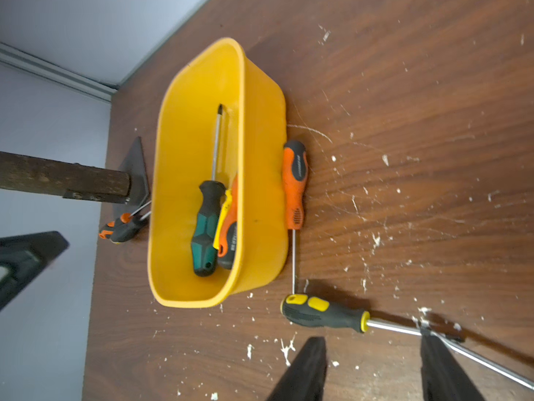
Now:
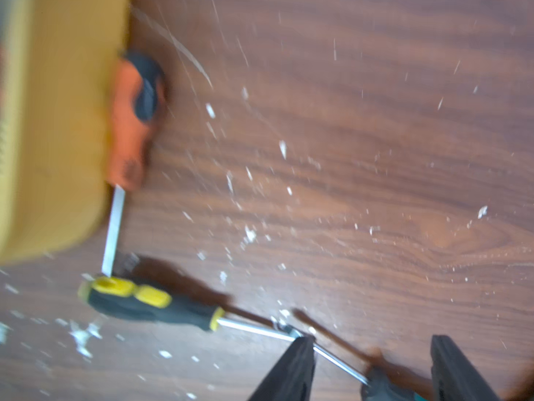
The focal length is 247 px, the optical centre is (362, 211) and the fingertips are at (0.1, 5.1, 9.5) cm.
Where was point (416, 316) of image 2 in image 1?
out of view
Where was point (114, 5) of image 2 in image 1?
[278, 122]
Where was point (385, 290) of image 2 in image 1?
out of view
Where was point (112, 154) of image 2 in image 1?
[287, 208]
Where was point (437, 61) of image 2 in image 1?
[502, 9]
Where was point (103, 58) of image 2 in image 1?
[276, 153]
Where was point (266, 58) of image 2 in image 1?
[360, 104]
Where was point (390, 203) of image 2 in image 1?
[502, 160]
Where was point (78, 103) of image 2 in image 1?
[268, 179]
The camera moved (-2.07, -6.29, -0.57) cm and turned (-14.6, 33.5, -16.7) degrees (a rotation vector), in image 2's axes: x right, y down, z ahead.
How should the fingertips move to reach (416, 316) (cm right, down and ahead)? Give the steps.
Match in image 1: out of view, so can't triangulate
Estimated depth ≈ 21.1 cm
Right of the camera ≈ 4.6 cm
Down from the camera ≈ 8.4 cm
From the fingertips = (right, down, depth) - fingertips = (4.6, 8.4, 21.1) - (0.1, 5.1, 9.5) = (4.5, 3.3, 11.6) cm
Would the fingertips close on that exact spot? no
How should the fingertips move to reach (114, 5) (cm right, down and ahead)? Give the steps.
Match in image 1: (278, 122)
Lens distortion: small
With the camera's turn undone = (278, 122) rotated by (14.6, -33.5, 16.7) degrees = (72, -108)
Disparity in y = -108 - 5 = -113 px
Pixels from centre = -108 - 211 = -319 px
Depth = (focal length × move down - pixels from centre × move ahead) / disparity = (247 × (-6.29) - (-319) × (-0.57)) / (-113) = (-1553.63 - 181.83) / (-113) = -1735.46 / (-113) = 15.4 cm
Right of the camera ≈ -15.5 cm
Down from the camera ≈ -12.0 cm
From the fingertips = (right, down, depth) - fingertips = (-15.5, -12.0, 15.4) - (0.1, 5.1, 9.5) = (-15.6, -17.1, 5.9) cm
Would the fingertips close on that exact spot? no
